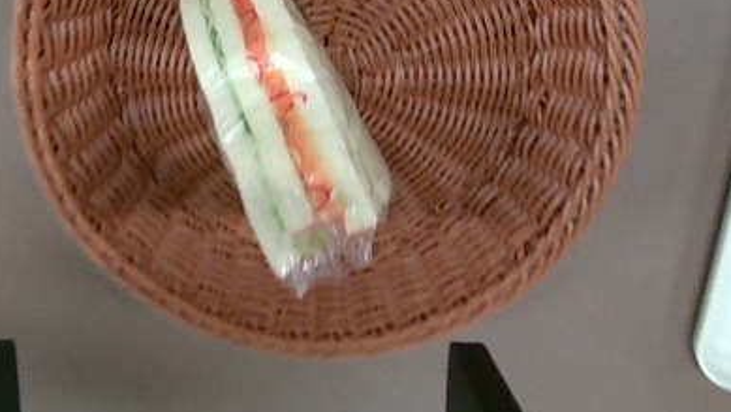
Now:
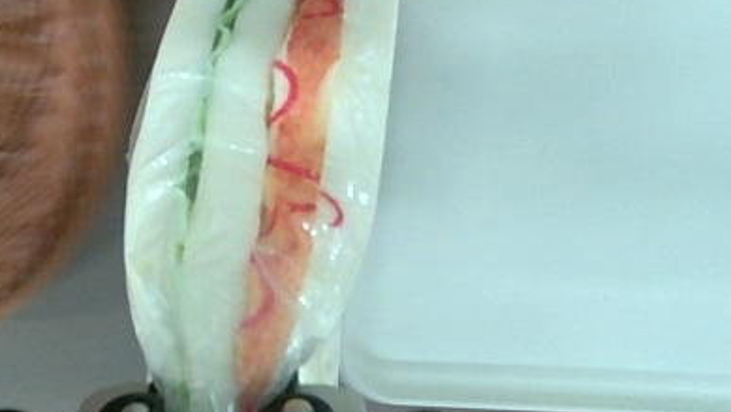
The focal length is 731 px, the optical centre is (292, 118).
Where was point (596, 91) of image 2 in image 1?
out of view
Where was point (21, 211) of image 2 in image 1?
[497, 232]
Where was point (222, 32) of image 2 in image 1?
out of view
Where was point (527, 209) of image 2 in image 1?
out of view
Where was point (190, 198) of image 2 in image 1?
out of view
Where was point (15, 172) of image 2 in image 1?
[484, 202]
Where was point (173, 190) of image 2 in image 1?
out of view
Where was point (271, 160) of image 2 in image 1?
out of view
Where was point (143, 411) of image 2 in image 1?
on the gripper
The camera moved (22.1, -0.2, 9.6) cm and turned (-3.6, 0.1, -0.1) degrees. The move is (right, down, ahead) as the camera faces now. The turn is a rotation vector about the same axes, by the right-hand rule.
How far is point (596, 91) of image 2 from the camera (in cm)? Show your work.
In image 1: out of view, so can't triangulate
Depth by eye ≈ 30.0 cm
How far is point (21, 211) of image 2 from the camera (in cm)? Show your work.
In image 1: (497, 232)
Lens distortion: small
With the camera's turn undone = (497, 232) rotated by (3.6, -0.1, 0.1) degrees = (494, 186)
Parallax in x = 494 − 21 = 473 px
Pixels from centre = 494 − 292 = 202 px
Depth = (focal length × move right − pixels from centre × move ahead) ÷ parallax = (731 × 22.1 − 202 × 9.6) ÷ 473 = (16155.1 − 1939.2) ÷ 473 = 14215.9 ÷ 473 = 30.1 cm
